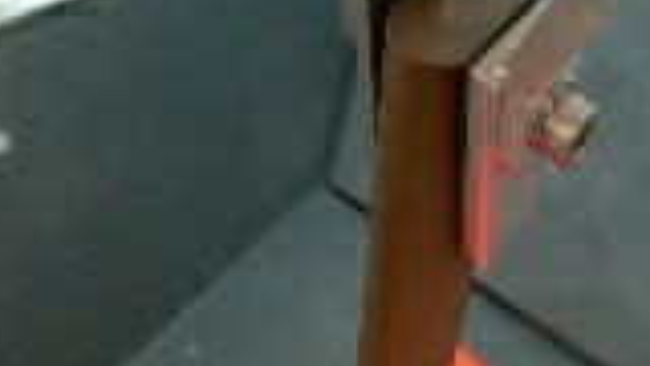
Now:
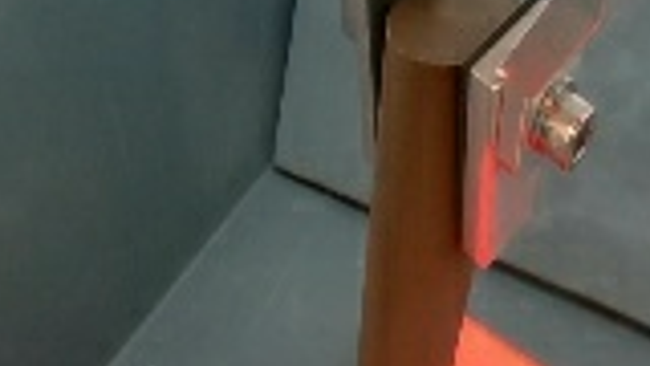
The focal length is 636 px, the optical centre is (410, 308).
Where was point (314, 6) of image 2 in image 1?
hidden
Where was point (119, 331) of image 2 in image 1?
[170, 309]
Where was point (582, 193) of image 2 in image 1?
[611, 267]
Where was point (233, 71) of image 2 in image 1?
[300, 93]
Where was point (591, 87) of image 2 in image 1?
[631, 168]
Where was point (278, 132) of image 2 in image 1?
[336, 154]
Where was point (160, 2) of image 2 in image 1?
[239, 25]
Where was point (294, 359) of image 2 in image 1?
out of view
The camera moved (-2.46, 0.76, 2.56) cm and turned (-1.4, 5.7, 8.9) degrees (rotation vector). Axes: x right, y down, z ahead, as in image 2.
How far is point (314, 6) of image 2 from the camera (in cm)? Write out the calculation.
In image 1: hidden, so can't triangulate
Estimated depth ≈ 44.9 cm
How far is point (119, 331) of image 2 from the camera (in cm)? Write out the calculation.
In image 1: (170, 309)
Lens distortion: small
Without the rotation = (170, 309) rotated by (1.4, -5.7, -8.9) degrees = (97, 337)
Shift in x = 97 - 119 = -22 px
Pixels from centre = 97 - 410 = -313 px
Depth = (focal length * move right - pixels from centre * move ahead) / shift = (636 * (-2.46) - (-313) * 2.56) / (-22) = (-1564.56 - (-801.28)) / (-22) = -763.28 / (-22) = 34.7 cm
